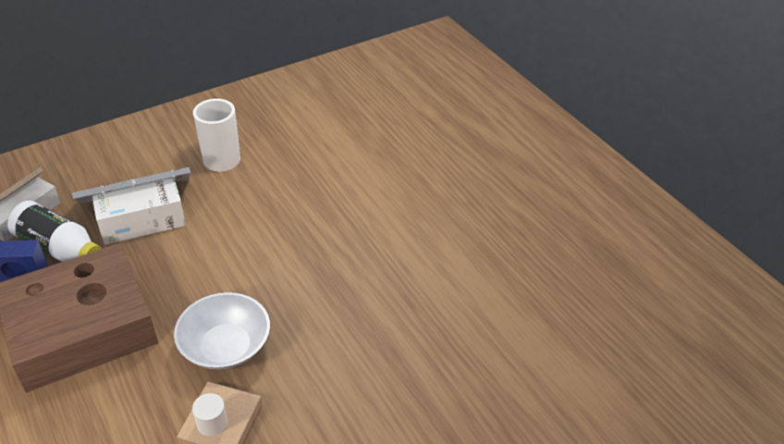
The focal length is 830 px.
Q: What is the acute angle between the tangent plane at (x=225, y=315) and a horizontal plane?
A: 41°
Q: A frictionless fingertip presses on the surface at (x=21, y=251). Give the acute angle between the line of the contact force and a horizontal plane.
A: 89°
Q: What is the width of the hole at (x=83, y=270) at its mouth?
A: 0.026 m
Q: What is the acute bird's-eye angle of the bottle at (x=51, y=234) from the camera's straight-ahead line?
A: 60°
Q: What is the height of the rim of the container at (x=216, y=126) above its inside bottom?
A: 0.090 m
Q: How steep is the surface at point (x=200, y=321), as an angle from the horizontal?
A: 47°
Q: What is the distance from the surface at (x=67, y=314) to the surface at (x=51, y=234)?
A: 0.159 m
